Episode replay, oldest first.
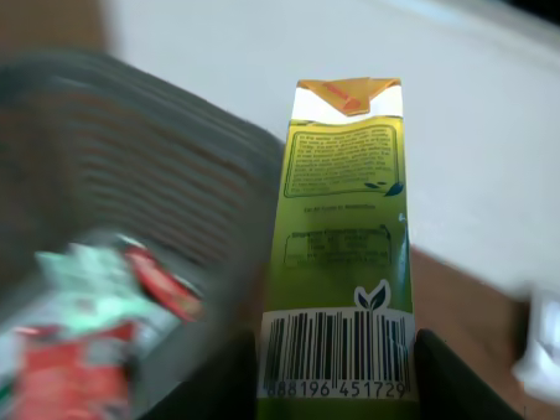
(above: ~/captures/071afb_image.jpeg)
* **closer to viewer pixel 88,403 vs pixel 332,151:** Pixel 332,151.
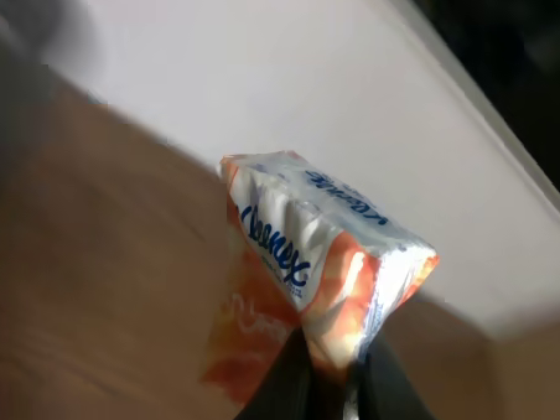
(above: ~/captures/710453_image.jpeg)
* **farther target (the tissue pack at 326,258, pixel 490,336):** Pixel 490,336.
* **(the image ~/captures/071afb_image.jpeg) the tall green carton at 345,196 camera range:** 96 mm.
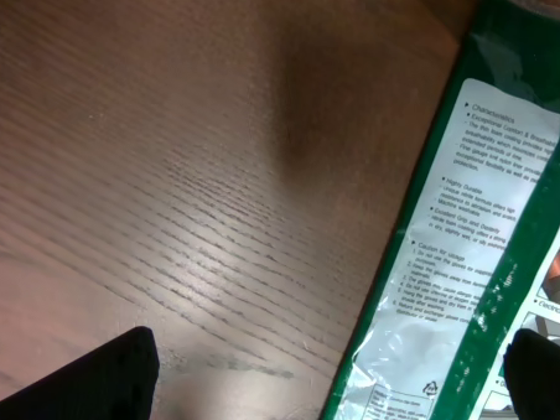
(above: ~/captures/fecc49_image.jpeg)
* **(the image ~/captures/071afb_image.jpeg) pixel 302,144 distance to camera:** 111 mm.
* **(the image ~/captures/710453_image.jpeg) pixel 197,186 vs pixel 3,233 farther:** Pixel 197,186.
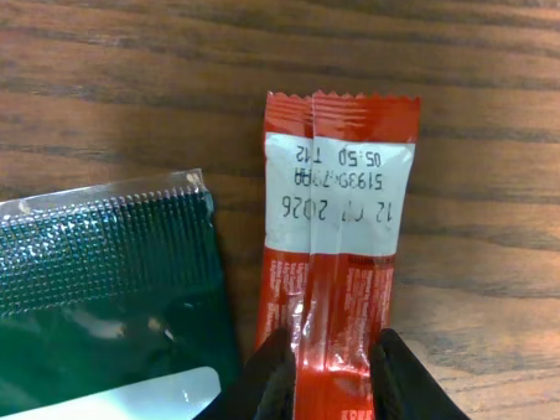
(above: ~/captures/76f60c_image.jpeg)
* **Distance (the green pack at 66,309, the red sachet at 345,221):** 63 mm.
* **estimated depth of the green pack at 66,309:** 93 mm.
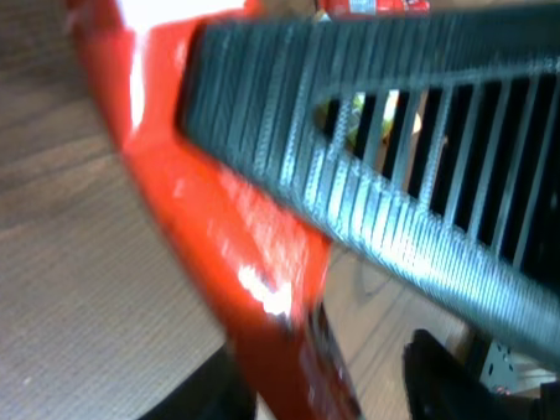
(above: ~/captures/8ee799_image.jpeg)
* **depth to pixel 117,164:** 284 mm.
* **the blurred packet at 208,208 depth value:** 56 mm.
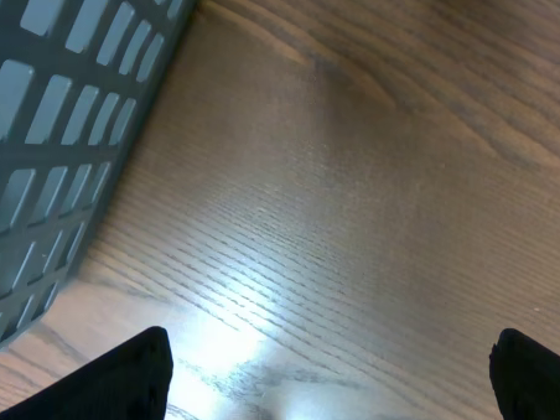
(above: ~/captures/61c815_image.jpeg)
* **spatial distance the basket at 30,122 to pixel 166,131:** 130 mm.
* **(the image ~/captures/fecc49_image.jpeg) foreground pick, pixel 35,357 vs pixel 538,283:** Pixel 538,283.
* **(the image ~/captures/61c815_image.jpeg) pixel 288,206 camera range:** 268 mm.
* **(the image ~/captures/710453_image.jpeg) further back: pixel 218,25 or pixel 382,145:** Pixel 382,145.
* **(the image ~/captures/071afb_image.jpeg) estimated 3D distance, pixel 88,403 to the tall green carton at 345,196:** 408 mm.
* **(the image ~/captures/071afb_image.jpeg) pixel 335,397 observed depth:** 72 mm.
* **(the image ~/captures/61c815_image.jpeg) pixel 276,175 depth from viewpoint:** 267 mm.
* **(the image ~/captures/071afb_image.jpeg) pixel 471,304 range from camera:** 613 mm.
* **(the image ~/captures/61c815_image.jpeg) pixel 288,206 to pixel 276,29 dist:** 114 mm.
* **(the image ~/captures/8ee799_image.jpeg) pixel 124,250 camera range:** 272 mm.
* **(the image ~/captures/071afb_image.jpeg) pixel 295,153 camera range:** 109 mm.
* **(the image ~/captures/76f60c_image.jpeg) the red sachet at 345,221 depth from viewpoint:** 87 mm.
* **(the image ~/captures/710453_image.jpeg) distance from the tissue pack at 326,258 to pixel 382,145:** 552 mm.
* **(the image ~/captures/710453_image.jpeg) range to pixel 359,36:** 472 mm.
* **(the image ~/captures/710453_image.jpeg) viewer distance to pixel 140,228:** 538 mm.
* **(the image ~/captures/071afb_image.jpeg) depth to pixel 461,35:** 420 mm.
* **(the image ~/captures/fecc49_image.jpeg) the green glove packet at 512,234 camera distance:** 183 mm.
